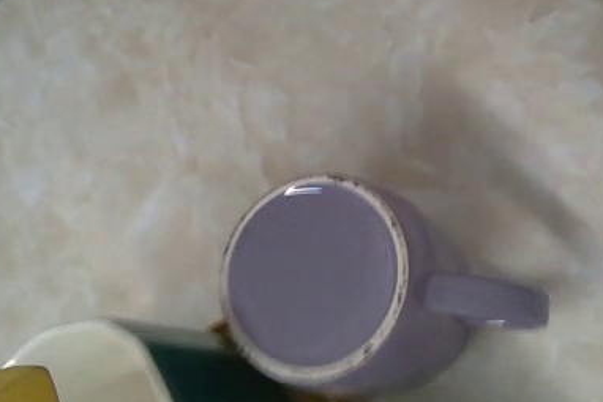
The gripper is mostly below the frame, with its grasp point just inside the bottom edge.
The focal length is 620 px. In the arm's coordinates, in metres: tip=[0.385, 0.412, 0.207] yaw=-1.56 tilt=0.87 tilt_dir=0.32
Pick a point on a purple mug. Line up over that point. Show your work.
Purple mug: at (330, 289)
Where the gripper would land: (516, 398)
Error right in the picture ≈ -0.051 m
Error up in the picture ≈ 0.036 m
Picture right, in the arm's axes = (cos(yaw), sin(yaw)) = (cos(-1.56), sin(-1.56)) = (0.011, -1.000)
Picture up, in the arm's axes = (-sin(yaw), cos(yaw)) = (1.000, 0.011)
Move = error right · picture right + error up · picture up = -0.051 · (0.011, -1.000) + 0.036 · (1.000, 0.011) = (0.035, 0.051) m
Target = tip + move = (0.385, 0.412) + (0.035, 0.051) = (0.420, 0.463) m
Distance to move = √(0.035² + 0.051²) = 0.062 m
Lined up before the move (within 0.02 m)? 0.062 ≥ 0.02, so no
